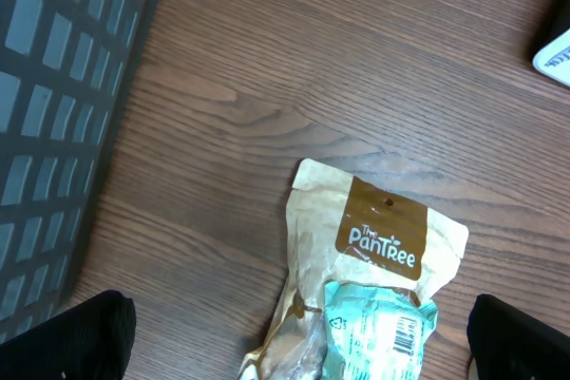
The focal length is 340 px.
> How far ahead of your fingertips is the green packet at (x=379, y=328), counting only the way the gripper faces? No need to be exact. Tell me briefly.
98 mm along the approach axis.
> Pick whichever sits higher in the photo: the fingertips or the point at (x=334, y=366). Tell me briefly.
In the photo, the fingertips appear higher than the point at (x=334, y=366).
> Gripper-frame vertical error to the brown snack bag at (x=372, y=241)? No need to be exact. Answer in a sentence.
The gripper should go 74 mm down.
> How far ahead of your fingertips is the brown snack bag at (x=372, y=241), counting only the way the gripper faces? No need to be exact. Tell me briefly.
143 mm along the approach axis.
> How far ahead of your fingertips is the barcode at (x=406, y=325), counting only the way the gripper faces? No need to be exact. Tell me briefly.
101 mm along the approach axis.
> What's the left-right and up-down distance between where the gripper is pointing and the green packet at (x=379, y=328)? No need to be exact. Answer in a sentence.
You'd go 59 mm right and 116 mm down.
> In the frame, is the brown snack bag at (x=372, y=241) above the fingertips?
Yes.
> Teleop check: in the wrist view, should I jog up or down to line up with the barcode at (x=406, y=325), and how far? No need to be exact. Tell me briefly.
Looks like 116 mm down.
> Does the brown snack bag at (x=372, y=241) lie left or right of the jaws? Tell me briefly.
Right!
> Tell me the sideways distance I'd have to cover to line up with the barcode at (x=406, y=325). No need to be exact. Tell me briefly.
Maybe 78 mm right.
